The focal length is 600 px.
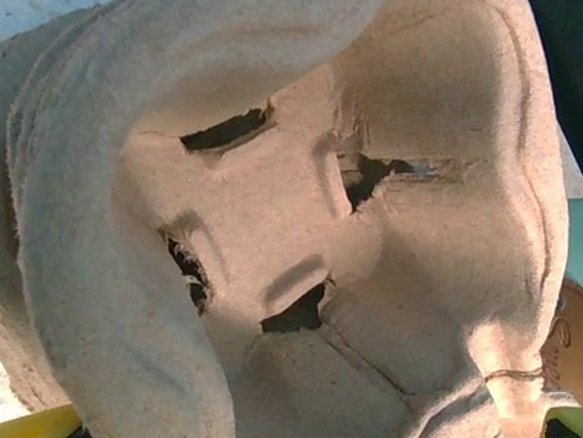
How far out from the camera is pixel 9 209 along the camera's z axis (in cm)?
10.0

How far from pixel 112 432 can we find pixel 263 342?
63 mm

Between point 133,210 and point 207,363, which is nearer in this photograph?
point 207,363

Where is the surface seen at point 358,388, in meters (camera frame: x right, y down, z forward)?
(0.015, 0.037, 0.130)

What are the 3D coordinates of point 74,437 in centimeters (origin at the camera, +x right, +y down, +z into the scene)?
(-2.9, 2.9, 8.1)

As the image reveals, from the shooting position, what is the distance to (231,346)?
13.4cm

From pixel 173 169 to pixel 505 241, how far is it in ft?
0.248

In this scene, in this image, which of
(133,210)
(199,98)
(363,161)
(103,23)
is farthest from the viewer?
(363,161)

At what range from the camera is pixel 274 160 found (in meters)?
0.133

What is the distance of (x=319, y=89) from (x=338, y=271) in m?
0.045

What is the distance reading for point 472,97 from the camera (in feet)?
0.395

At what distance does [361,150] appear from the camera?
0.141 metres

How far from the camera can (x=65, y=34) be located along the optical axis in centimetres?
9.4

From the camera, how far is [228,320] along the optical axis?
0.438 feet

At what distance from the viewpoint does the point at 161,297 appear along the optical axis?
8.9 cm

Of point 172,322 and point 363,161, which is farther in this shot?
point 363,161

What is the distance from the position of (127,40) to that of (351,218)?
0.293ft

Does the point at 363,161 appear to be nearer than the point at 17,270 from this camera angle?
No

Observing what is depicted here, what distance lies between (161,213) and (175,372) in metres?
0.044

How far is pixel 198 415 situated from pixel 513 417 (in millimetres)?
113

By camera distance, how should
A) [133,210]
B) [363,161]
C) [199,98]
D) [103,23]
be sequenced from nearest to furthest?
1. [103,23]
2. [199,98]
3. [133,210]
4. [363,161]

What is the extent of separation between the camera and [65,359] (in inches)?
2.92

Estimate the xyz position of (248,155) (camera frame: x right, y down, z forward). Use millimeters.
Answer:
(-9, -14, 127)
